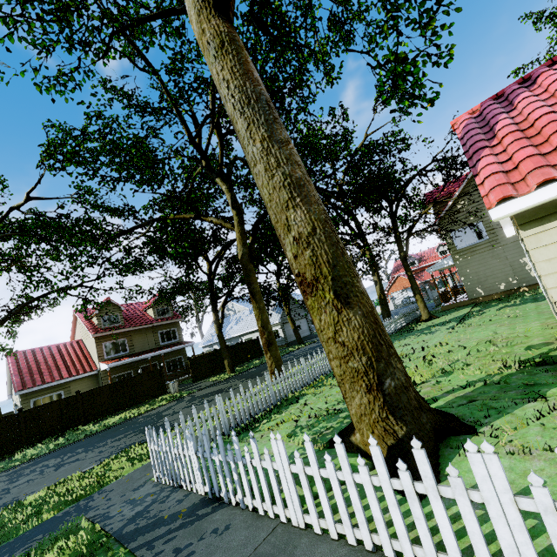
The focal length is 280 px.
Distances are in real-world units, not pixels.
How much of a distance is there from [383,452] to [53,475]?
37.1 ft

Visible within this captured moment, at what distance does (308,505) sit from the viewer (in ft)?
11.0

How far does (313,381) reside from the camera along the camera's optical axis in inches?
432

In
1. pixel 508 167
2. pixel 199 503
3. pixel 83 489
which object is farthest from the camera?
pixel 83 489

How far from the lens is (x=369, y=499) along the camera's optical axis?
2830 mm

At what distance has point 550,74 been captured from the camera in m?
6.37

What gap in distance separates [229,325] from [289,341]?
1220 cm

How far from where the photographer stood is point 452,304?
2125 centimetres

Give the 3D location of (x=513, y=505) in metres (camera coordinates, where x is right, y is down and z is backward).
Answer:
(1.75, 1.68, -2.07)

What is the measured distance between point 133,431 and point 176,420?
222 centimetres

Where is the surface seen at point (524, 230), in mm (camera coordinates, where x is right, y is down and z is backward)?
(4555, -895, -5160)

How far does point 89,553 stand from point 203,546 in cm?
222

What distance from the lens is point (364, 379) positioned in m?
4.27

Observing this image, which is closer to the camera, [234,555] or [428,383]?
[234,555]

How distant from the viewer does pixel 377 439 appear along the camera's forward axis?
4.07 metres

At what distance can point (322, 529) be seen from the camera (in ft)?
11.0

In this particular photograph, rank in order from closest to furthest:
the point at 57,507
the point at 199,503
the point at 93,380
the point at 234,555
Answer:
the point at 234,555, the point at 199,503, the point at 57,507, the point at 93,380

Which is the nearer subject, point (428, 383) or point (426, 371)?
point (428, 383)

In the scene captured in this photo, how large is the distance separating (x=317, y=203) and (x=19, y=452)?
70.0 feet

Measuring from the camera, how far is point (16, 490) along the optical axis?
8922 millimetres

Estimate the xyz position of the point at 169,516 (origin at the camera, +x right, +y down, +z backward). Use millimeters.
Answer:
(-1794, 3910, -4574)

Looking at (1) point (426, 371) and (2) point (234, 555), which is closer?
(2) point (234, 555)

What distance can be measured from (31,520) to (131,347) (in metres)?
22.0
